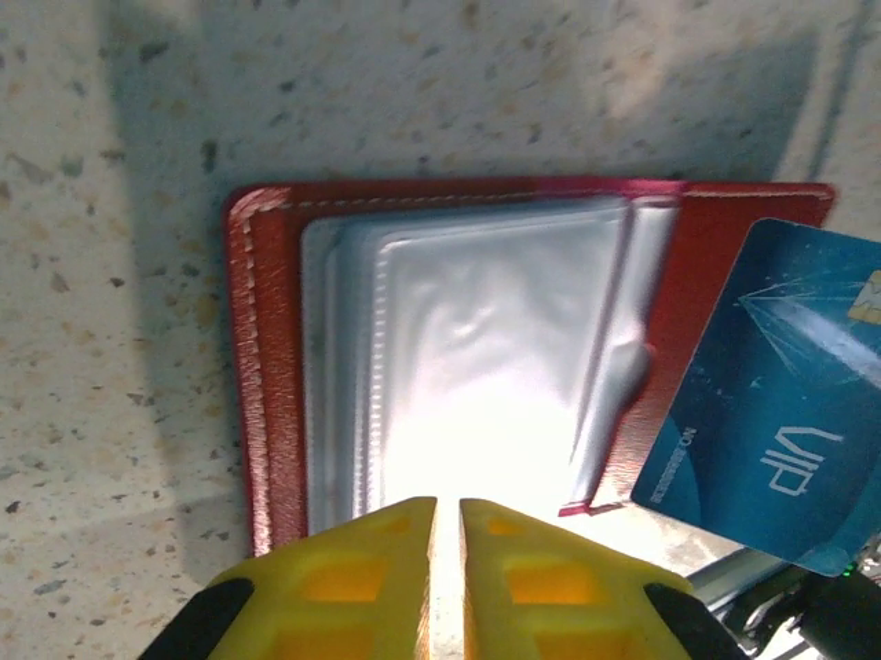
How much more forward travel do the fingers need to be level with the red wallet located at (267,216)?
0.9 cm

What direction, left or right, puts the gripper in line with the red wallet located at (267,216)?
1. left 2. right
1

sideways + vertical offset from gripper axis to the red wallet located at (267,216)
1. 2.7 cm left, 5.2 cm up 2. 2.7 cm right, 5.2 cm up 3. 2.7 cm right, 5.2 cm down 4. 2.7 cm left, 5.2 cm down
1

